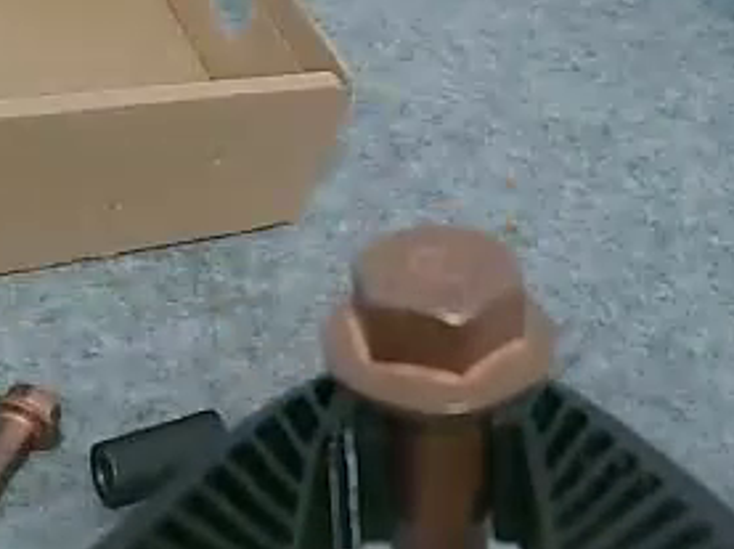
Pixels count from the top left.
the bolt at <438, 507> depth estimate ... 12.3 cm.
nearer to lens (point <213, 290> / point <261, 430>) ... Point <261, 430>.
point <666, 295> z-depth ... 46.2 cm.
point <245, 35> depth (from camera) ... 43.7 cm.
point <597, 14> compared to point <586, 250>, nearer ... Point <586, 250>.
camera-to-point <496, 232> distance ... 45.6 cm.
